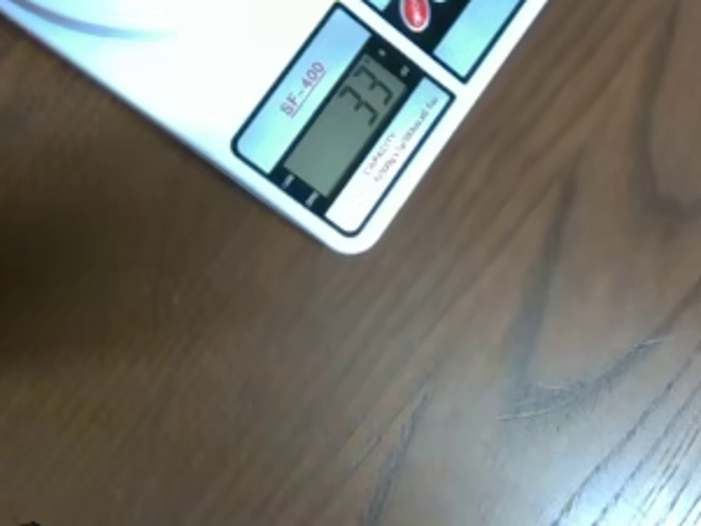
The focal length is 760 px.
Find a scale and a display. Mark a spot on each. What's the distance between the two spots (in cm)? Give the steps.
Scale: pixel (310, 52), depth ≈ 27.1 cm
Display: pixel (371, 89), depth ≈ 27.7 cm
Offset in the image plane ≈ 2.5 cm
Depth offset = 27.7 - 27.1 = 0.6 cm
Straight-line distance = sqrt(offset in the image plane^2 + depth offset^2) = sqrt(2.5^2 + 0.6^2) = 2.6 cm
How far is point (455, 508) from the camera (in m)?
0.29
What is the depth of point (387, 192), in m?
0.28
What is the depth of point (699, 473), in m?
0.31
